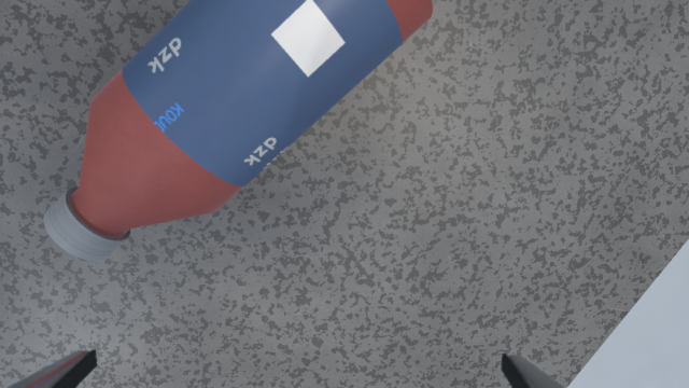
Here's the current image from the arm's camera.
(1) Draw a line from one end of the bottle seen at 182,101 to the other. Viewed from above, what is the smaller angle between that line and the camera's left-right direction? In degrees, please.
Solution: 41
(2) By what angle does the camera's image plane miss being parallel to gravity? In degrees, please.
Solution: 74
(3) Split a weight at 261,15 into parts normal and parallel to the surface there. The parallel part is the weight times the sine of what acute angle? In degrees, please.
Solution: 14
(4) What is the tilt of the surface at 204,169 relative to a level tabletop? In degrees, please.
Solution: 29
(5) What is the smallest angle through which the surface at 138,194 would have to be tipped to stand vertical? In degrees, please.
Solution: 57
